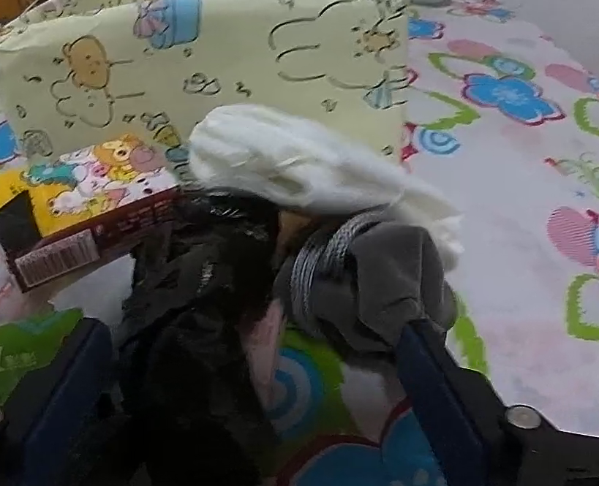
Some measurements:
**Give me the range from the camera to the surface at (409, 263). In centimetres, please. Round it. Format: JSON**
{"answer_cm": 13}

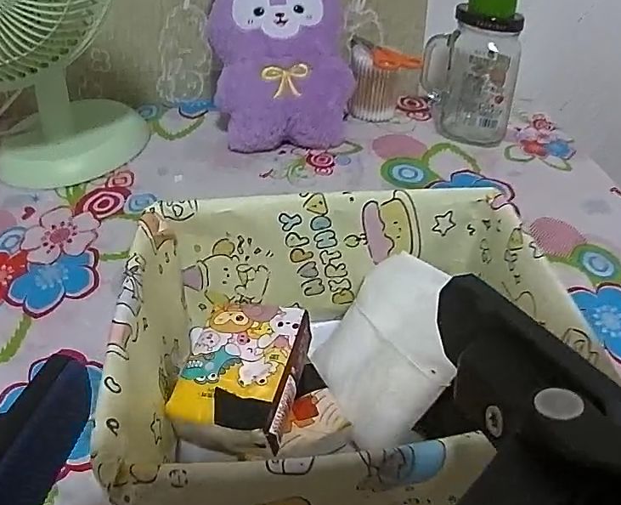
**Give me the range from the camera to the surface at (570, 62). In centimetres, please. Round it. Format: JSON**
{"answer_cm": 63}

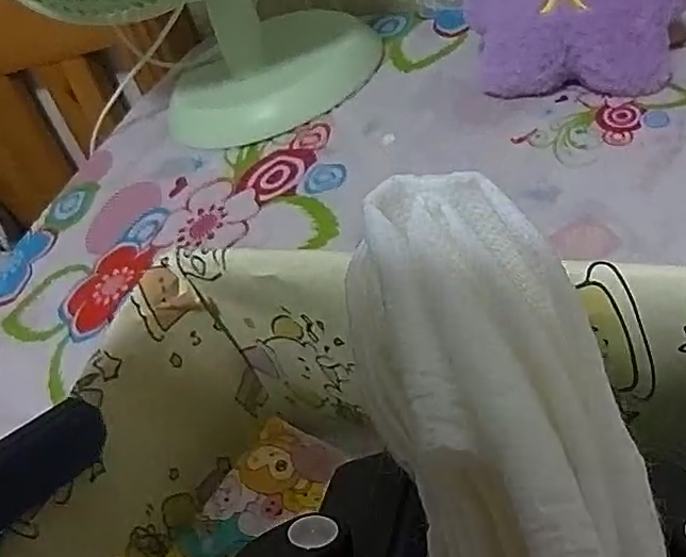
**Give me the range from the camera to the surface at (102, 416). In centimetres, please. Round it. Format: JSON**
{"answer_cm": 18}

